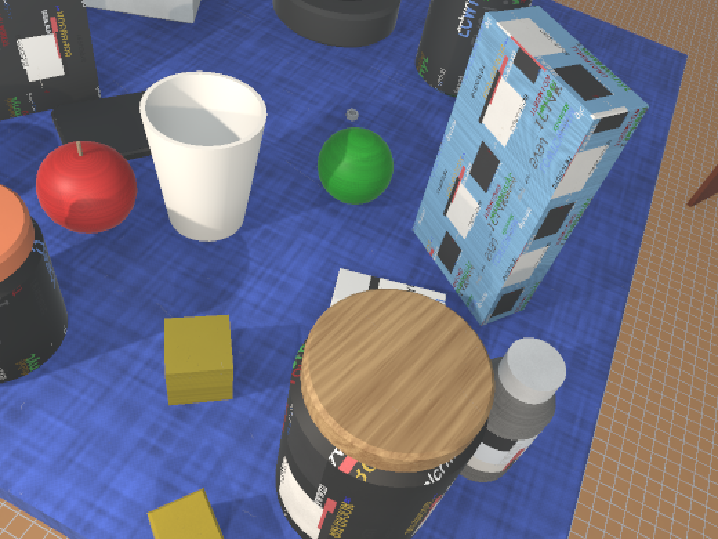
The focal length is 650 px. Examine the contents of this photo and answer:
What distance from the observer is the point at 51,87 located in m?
0.497

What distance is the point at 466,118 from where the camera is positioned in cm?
39.7

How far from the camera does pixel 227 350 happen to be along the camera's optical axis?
1.188 ft

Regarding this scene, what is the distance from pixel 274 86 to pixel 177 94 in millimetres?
168

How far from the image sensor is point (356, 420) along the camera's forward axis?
0.813 feet

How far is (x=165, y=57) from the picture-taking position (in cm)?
57.6

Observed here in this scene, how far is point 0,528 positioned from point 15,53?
0.846m

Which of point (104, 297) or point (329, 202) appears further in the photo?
point (329, 202)

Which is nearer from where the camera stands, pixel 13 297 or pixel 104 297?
pixel 13 297

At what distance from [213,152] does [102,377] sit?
0.475 ft

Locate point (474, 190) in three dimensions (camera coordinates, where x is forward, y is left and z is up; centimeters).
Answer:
(41.0, -7.3, 5.0)

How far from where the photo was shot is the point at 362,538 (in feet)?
0.998

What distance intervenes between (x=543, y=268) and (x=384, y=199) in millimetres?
144

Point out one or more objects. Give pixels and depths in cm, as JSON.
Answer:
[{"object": "ball", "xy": [355, 165], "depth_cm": 45.8}, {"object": "jar", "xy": [466, 0], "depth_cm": 53.7}, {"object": "bottle", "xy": [517, 407], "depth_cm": 31.8}, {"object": "cup", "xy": [203, 173], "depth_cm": 39.3}]

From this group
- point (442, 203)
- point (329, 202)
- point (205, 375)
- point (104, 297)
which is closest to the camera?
point (205, 375)

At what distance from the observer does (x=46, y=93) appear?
498mm

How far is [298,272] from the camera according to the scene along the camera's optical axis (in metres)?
0.450

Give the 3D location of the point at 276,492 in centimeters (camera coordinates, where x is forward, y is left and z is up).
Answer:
(34.6, 4.4, -11.9)
